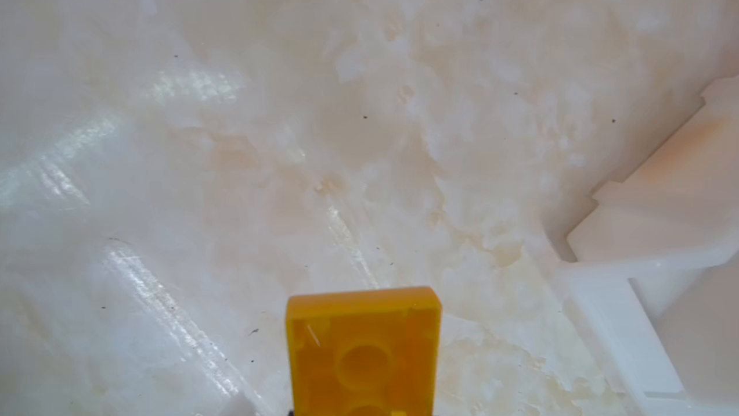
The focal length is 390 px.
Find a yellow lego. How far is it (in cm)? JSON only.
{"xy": [363, 339], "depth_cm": 8.2}
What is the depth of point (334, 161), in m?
0.196
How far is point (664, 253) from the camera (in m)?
0.180
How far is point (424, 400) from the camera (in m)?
0.088
